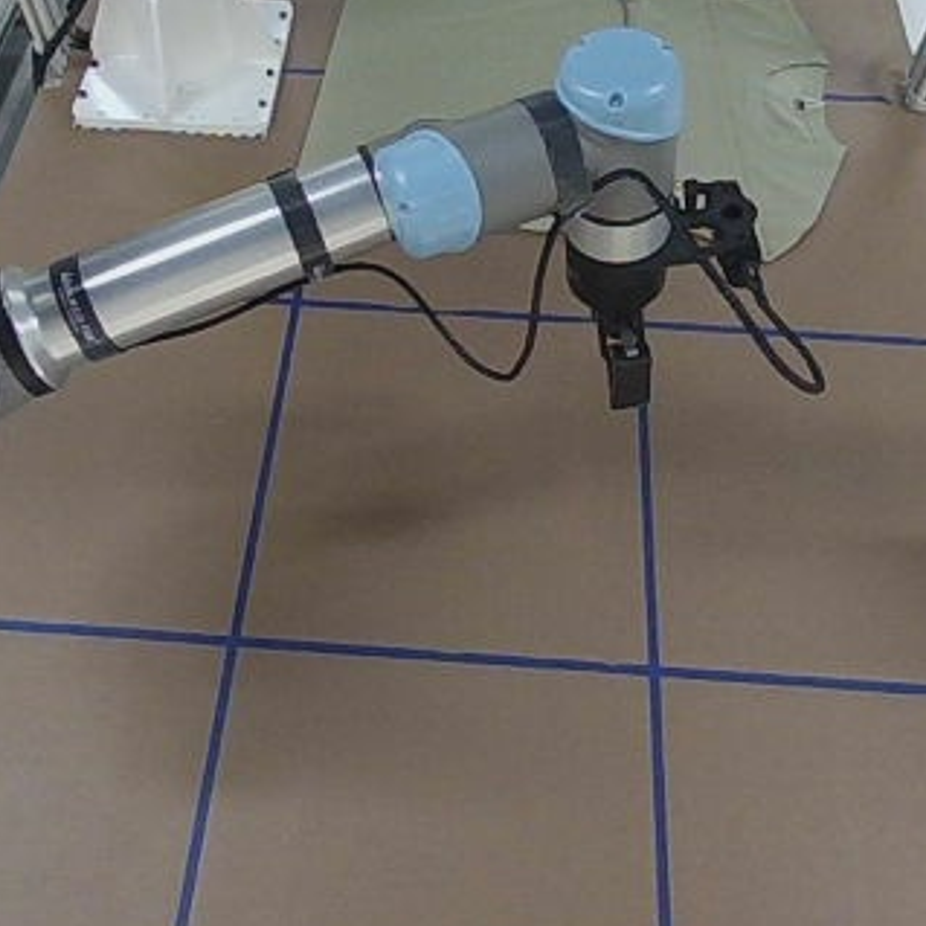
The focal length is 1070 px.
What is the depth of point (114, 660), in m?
1.01
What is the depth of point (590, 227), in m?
0.72
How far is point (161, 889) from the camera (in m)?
0.90
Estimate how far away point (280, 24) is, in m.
1.52
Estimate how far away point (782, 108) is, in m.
1.44
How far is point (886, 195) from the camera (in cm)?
135.3
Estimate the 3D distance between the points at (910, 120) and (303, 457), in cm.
91.9
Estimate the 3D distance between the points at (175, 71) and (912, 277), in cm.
95.4
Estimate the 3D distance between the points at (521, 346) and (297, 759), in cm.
50.0
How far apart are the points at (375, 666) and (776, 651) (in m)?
0.38
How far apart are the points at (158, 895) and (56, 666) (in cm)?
23.0
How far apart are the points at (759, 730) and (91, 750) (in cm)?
60.5
